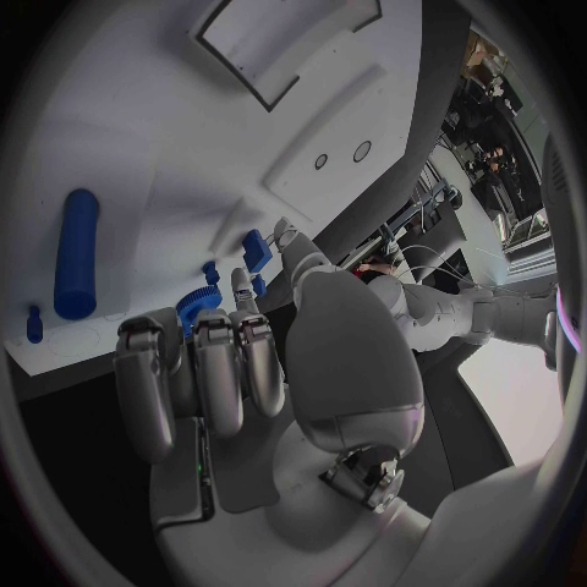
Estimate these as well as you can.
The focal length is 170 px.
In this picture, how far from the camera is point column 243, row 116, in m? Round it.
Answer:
around 0.06 m
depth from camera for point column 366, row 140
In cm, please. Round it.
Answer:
around 12 cm
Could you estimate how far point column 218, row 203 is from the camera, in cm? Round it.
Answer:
around 10 cm
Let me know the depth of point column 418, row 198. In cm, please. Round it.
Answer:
around 102 cm
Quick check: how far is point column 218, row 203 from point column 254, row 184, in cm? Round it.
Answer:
around 3 cm
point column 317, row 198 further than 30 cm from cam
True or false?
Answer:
false
